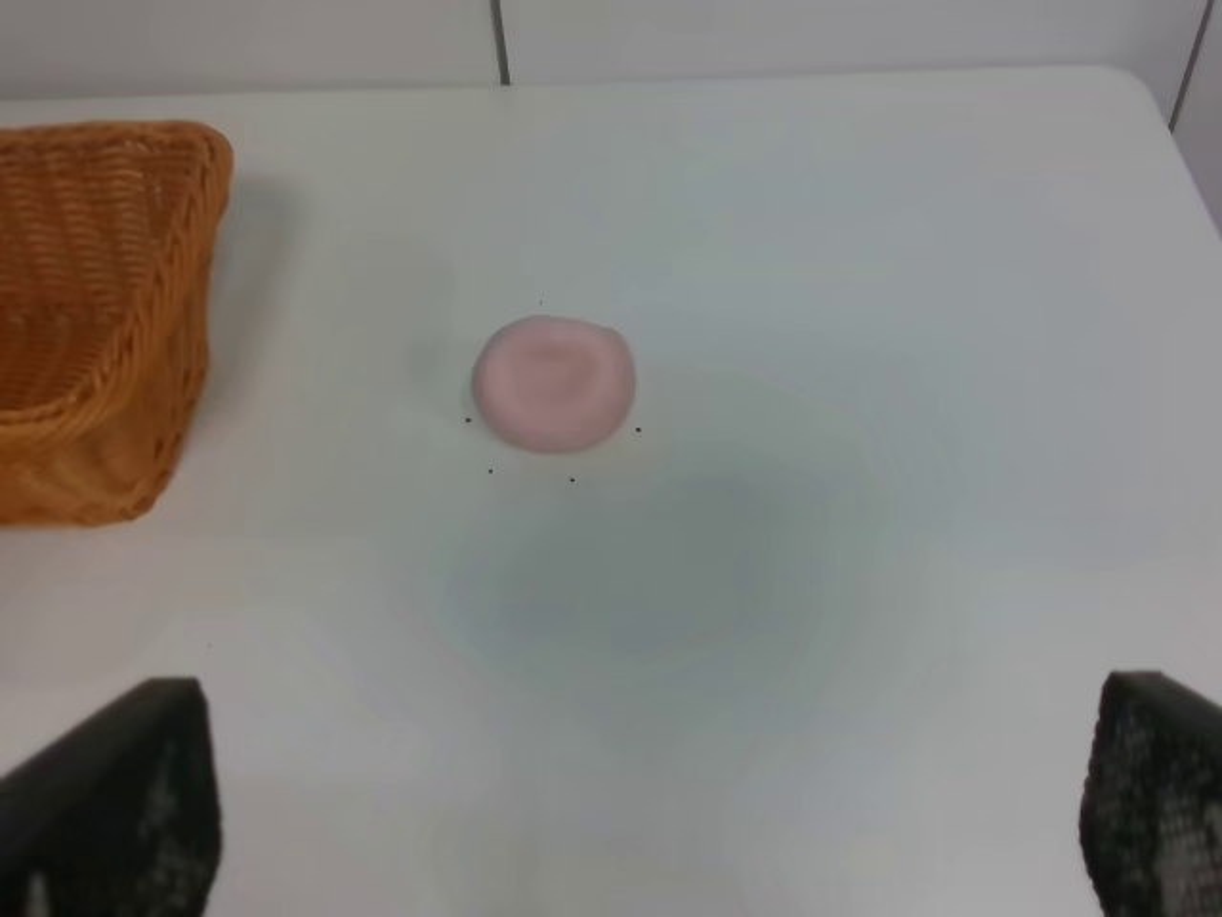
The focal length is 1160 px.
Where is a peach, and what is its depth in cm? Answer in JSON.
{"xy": [552, 379], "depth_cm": 49.3}
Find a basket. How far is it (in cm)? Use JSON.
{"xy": [98, 318], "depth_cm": 55.6}
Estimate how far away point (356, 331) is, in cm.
54.4
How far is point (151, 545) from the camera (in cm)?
46.8
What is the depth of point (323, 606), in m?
0.45
